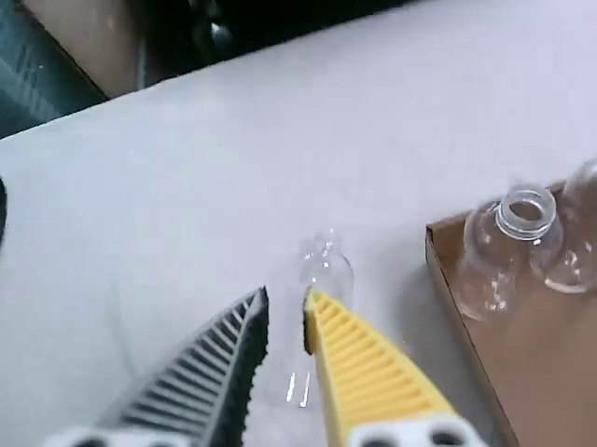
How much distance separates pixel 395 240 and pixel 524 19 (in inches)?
9.81

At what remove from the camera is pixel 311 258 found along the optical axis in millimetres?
316

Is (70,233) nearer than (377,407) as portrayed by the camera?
No

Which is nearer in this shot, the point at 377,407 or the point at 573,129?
the point at 377,407

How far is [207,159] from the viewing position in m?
0.40

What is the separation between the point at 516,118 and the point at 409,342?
0.19 meters

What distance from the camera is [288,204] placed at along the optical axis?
346 millimetres

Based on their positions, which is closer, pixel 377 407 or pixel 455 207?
pixel 377 407

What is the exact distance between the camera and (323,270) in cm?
30.9

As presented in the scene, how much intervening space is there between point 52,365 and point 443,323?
296mm

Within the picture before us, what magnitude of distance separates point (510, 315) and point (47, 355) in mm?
343

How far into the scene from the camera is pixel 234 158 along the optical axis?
0.39 m

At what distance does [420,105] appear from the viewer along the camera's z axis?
0.36 meters

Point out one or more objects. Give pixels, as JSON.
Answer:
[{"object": "clear bottle", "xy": [326, 269]}]

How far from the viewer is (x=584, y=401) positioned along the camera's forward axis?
0.22m

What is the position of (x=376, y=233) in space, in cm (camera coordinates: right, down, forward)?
(5.6, 0.7, 30.9)

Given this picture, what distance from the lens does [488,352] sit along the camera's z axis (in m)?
0.25

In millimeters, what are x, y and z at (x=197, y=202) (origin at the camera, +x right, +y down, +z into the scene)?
(-92, -19, 375)
